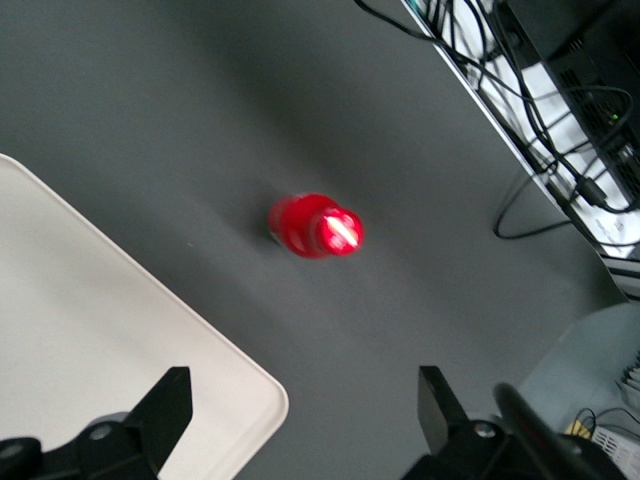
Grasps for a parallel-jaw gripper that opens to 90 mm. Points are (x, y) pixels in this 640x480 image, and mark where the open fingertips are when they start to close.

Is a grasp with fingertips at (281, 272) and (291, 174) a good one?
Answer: No

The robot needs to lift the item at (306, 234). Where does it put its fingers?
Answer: [[318, 276], [331, 181]]

